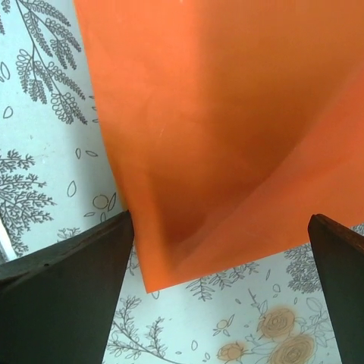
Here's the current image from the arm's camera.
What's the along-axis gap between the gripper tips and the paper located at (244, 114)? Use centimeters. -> 4.0 centimeters or so.
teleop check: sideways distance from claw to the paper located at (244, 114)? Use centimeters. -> 1.2 centimeters to the right or so.
